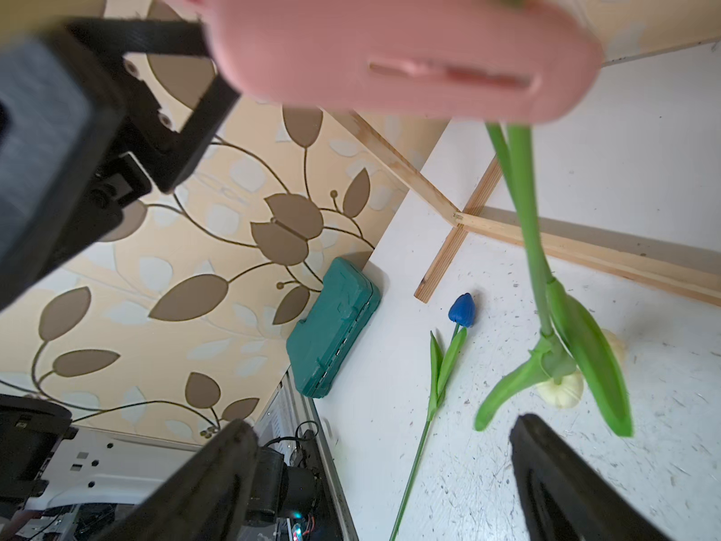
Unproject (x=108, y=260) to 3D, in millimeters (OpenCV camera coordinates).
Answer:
(-461, -18, 584)

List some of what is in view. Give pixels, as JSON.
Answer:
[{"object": "pink clip", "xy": [406, 61]}]

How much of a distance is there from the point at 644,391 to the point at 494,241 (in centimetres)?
23.7

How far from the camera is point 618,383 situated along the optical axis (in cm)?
14.6

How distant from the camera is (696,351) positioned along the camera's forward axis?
0.226m

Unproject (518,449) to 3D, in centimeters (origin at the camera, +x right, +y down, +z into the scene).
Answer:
(4.8, 5.0, 9.0)

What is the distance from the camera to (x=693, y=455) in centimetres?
20.9

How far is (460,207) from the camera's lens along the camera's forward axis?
0.522 m

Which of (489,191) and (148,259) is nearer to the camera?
(489,191)

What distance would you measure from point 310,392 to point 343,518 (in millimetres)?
205

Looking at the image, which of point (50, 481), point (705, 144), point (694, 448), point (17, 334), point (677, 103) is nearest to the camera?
point (694, 448)

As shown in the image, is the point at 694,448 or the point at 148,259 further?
the point at 148,259

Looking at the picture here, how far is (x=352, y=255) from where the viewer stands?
0.759 m

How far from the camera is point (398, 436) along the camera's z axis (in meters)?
0.432

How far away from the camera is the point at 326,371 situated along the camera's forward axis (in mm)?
600

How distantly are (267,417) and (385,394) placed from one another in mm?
426

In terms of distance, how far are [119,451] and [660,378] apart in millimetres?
575

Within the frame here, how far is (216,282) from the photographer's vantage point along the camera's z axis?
665mm
